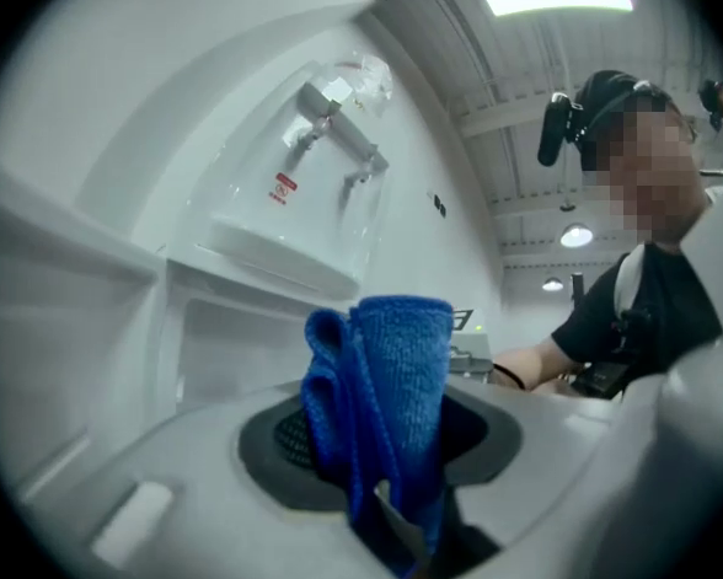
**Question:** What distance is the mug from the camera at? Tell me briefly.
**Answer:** I can't spot any mug.

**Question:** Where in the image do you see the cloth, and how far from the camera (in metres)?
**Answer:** (383, 401), 0.066 m

